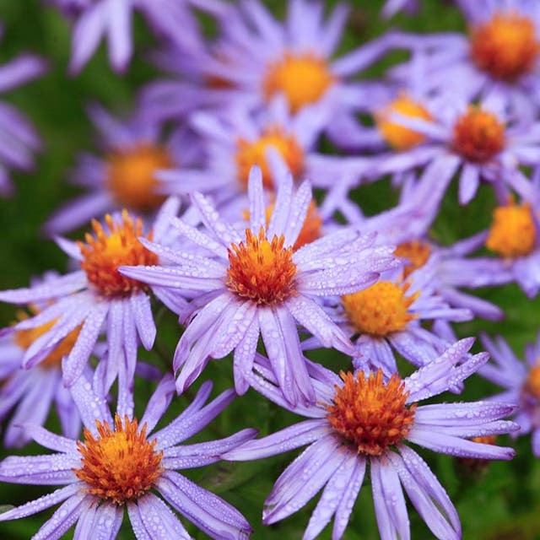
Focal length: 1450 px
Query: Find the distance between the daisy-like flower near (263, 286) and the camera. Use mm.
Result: 210 mm.
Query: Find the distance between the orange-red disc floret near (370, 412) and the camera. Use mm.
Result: 201 mm.
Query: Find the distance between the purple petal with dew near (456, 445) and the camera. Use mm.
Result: 199 mm.
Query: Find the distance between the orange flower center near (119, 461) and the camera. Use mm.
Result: 202 mm.
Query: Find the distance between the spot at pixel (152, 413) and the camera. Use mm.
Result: 210 mm.
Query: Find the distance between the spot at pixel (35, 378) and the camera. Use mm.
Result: 256 mm.
